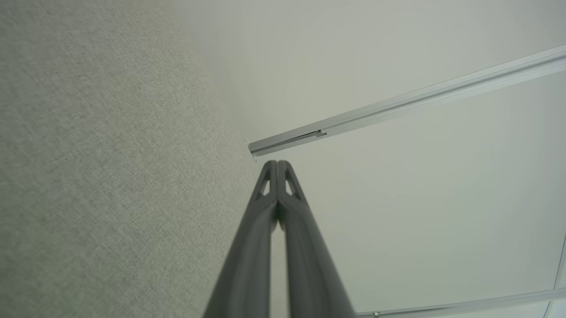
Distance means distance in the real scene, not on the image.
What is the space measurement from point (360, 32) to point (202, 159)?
54.6cm

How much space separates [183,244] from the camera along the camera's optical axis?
0.200 metres

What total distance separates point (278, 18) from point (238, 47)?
13.7 centimetres

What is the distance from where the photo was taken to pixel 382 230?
786 millimetres

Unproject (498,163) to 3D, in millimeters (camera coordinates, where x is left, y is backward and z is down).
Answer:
(-632, -611, 40)

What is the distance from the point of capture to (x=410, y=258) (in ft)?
2.637

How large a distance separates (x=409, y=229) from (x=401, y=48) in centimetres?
59.8

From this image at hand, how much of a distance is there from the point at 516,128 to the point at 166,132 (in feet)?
2.740

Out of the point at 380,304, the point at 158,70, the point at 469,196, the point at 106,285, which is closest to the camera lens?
the point at 106,285

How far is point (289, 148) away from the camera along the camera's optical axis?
764 mm

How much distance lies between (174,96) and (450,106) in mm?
681

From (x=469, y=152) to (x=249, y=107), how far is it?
67.5 centimetres

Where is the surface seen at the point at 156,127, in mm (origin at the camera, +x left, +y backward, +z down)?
(125, -213, -22)

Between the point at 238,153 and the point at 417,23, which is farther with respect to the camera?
the point at 417,23

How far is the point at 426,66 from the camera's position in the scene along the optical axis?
1.947 feet

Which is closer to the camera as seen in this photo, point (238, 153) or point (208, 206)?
point (208, 206)

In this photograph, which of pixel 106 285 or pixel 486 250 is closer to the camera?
pixel 106 285

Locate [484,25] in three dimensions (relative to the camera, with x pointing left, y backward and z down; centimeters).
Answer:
(-49.3, -50.3, -30.4)

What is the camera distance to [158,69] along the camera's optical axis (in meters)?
0.243

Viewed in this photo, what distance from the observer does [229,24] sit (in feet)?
1.970

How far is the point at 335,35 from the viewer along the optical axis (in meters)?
0.586

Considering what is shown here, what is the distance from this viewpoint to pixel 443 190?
2.221 feet

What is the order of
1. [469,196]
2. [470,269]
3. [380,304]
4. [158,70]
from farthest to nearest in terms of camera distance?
[380,304], [470,269], [469,196], [158,70]
